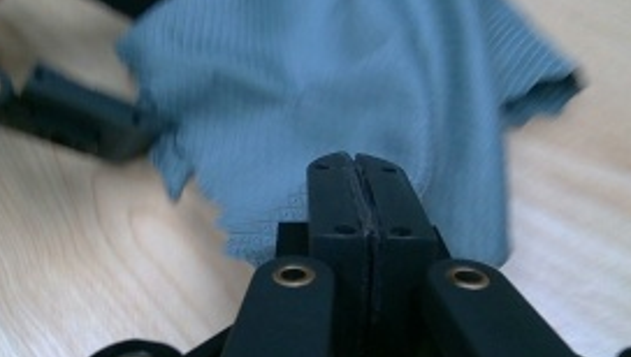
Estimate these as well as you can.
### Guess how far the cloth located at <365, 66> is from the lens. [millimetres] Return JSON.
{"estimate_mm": 162}

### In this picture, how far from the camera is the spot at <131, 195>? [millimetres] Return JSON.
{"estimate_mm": 157}

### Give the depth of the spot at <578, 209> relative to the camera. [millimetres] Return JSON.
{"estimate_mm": 148}

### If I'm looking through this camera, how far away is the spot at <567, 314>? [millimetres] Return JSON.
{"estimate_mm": 132}

